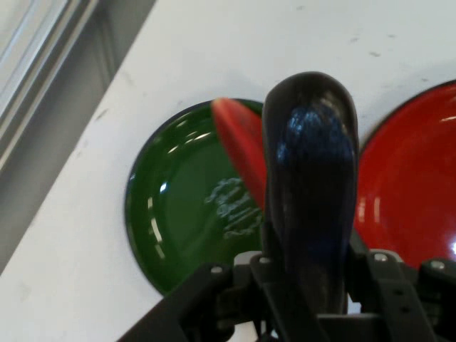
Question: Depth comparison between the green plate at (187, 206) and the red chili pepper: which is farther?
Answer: The green plate

